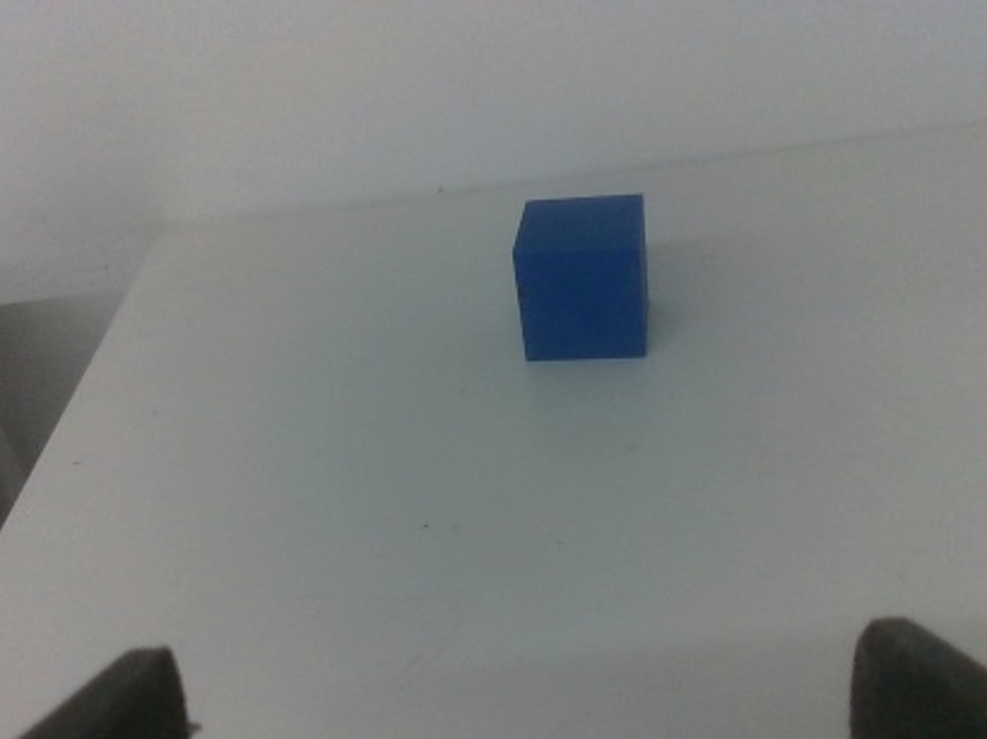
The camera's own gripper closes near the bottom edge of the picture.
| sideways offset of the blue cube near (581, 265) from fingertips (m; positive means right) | 0.030 |
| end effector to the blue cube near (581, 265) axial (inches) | 11.8 |
